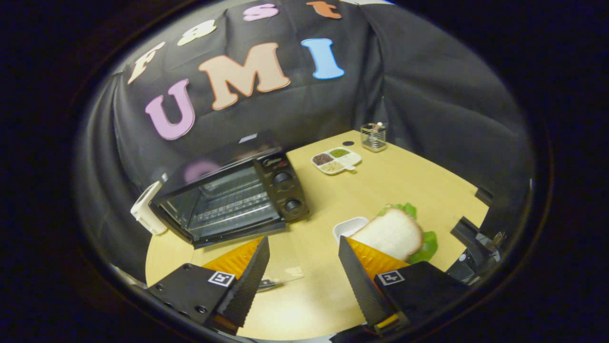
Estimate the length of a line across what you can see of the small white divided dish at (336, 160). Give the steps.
Real size ≈ 15.7 cm
Edge pixels: (315, 166), (359, 155)
Size in the image = √((359 − 315)² + (166 − 155)²) = 45 px
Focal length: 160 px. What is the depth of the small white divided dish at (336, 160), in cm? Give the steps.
Distance from the camera = focal length × real size ÷ size in the image = 160 × 15.7 ÷ 45 = 55.8 cm
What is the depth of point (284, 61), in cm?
48.8
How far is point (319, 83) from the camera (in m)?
0.586
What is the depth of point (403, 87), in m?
0.590
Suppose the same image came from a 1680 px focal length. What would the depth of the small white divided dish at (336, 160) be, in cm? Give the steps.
Distance from the camera = focal length × real size ÷ size in the image = 1680 × 15.7 ÷ 45 = 586.1 cm
